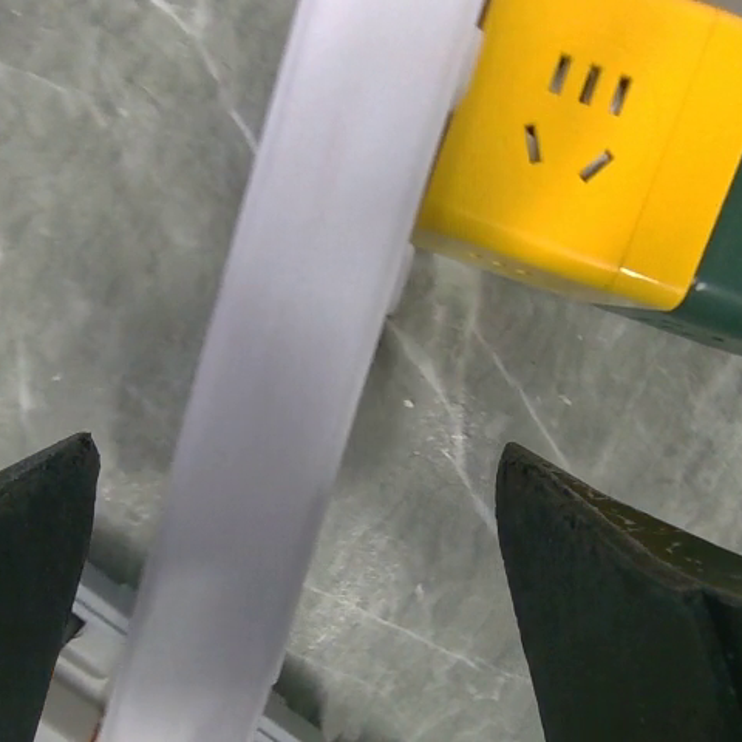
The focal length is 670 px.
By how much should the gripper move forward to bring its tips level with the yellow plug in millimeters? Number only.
43
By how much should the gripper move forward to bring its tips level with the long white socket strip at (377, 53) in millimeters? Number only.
33
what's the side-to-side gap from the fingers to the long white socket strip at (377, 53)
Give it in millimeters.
15 to the right
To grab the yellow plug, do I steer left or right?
right
